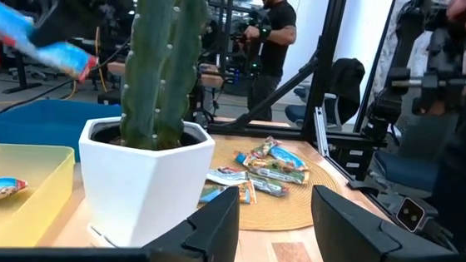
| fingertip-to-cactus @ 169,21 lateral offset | left 0.087 metres |
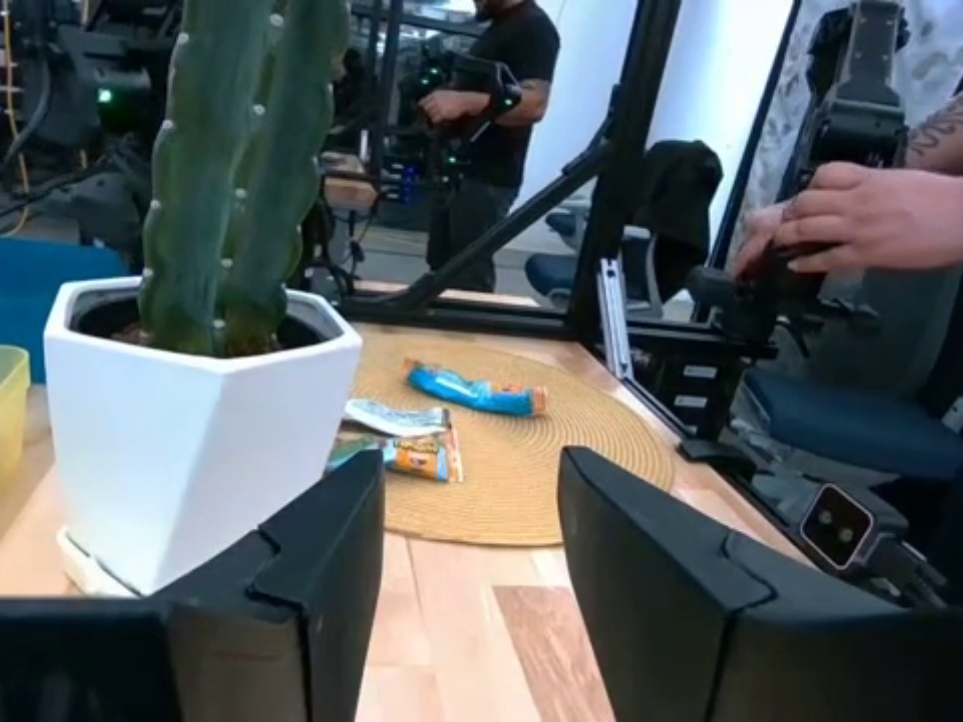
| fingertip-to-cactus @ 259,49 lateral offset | left 0.071 metres |
